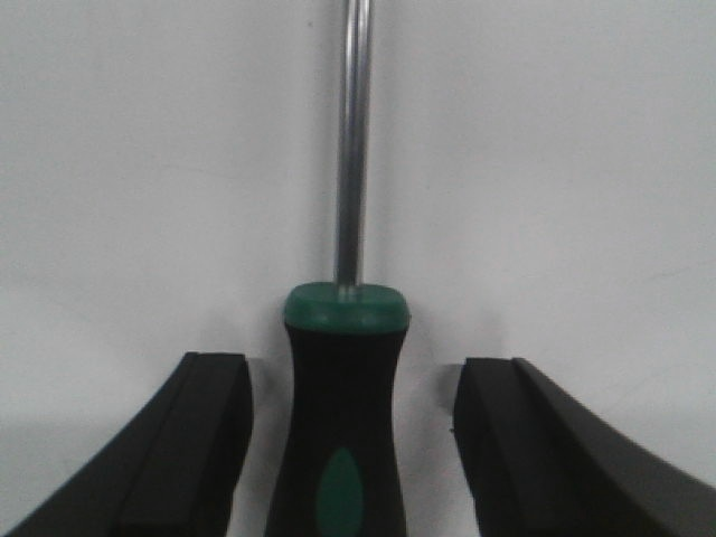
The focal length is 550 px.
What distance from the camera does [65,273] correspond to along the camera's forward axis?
12.1 centimetres

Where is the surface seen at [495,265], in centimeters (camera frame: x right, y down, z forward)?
(3.1, 0.4, 12.7)

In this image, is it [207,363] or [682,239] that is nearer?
[207,363]

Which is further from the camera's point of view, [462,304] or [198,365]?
[462,304]

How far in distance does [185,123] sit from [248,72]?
1.7 centimetres

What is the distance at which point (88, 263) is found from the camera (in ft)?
0.40

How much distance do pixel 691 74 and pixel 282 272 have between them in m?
0.10

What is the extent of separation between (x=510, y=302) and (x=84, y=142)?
99mm

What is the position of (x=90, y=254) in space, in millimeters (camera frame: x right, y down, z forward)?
(-58, 1, 120)

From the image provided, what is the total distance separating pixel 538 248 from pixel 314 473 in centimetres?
6.8

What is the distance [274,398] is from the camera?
12.8 centimetres

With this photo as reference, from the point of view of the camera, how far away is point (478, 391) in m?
0.10

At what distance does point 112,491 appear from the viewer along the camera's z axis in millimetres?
72

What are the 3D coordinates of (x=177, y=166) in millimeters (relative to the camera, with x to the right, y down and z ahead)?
(-38, -18, 118)

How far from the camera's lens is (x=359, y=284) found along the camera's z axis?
0.11 meters

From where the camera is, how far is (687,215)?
0.416ft

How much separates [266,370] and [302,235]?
32mm

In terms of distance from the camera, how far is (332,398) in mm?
106

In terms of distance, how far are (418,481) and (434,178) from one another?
7.3 cm

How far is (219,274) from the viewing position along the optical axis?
123mm
